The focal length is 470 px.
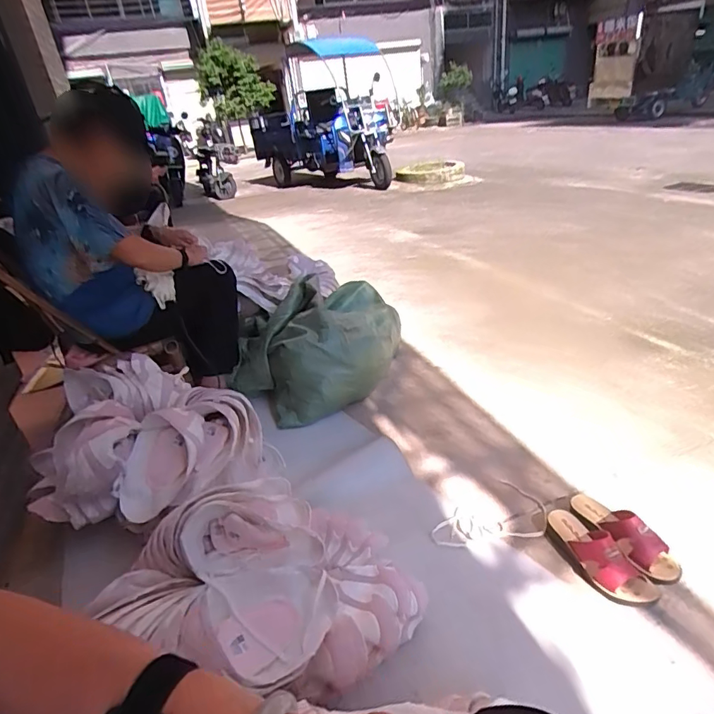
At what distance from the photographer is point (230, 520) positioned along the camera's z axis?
746 millimetres

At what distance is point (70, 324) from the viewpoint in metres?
1.203

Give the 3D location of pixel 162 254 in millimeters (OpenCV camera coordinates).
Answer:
(-486, -256, 1172)

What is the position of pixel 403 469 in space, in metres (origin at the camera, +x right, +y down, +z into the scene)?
(0.116, 0.280, 1.176)

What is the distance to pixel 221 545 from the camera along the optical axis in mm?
802

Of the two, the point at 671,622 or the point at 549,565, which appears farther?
the point at 549,565

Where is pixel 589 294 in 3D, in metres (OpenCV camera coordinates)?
(1.032, -0.279, 2.091)

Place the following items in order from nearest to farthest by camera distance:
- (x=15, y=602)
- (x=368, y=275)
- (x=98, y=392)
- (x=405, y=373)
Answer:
(x=15, y=602) < (x=98, y=392) < (x=405, y=373) < (x=368, y=275)

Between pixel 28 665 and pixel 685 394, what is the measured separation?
65.63 inches

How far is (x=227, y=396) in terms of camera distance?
1.034 meters

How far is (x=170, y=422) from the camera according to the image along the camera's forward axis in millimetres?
928

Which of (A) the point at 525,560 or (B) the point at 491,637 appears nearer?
(B) the point at 491,637

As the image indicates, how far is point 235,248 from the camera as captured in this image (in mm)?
1511

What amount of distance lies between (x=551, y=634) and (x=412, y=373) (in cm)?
91.2

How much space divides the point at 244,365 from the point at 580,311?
1.374m

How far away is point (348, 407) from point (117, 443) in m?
0.698

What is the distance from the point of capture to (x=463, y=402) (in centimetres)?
141.5

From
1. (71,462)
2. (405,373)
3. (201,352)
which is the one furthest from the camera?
(405,373)

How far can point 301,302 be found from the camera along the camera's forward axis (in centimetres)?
144.5

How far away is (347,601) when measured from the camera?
0.748 meters

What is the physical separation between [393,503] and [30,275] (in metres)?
1.056

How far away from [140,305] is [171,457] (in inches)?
19.04

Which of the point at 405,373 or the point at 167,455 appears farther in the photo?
the point at 405,373
